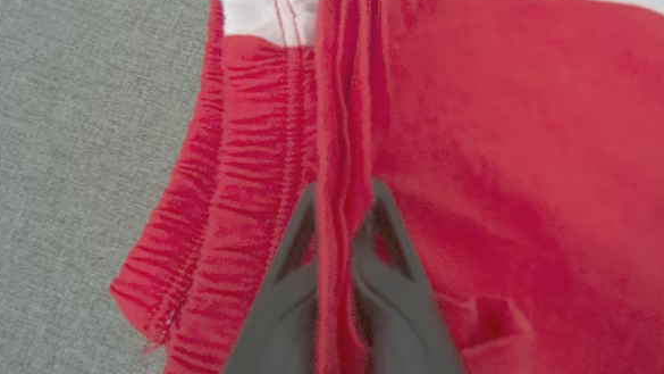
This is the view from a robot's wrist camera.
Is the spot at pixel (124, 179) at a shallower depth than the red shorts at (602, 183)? no
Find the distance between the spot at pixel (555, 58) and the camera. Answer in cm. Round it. Roughly 15 cm from the viewpoint.
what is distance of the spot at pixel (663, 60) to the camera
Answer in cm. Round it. The spot at pixel (663, 60) sits about 15 cm away.
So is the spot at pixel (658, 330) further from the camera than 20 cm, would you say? no
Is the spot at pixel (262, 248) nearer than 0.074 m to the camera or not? no
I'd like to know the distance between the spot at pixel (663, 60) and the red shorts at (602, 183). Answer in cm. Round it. About 4 cm.
